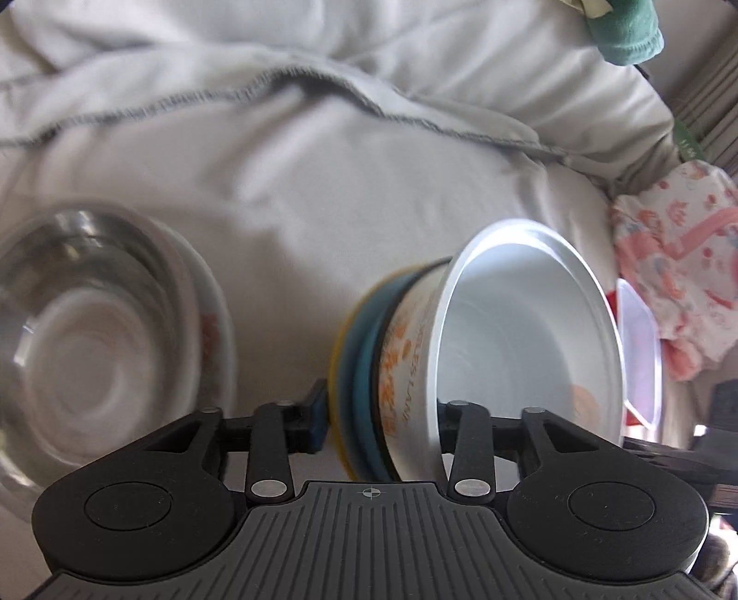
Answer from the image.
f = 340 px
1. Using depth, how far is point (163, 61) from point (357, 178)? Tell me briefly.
Roughly 27.7 centimetres in a straight line.
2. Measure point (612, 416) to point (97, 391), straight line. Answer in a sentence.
They're about 28.6 centimetres apart.
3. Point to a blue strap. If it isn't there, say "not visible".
not visible
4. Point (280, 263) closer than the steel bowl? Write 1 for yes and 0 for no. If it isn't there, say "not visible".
0
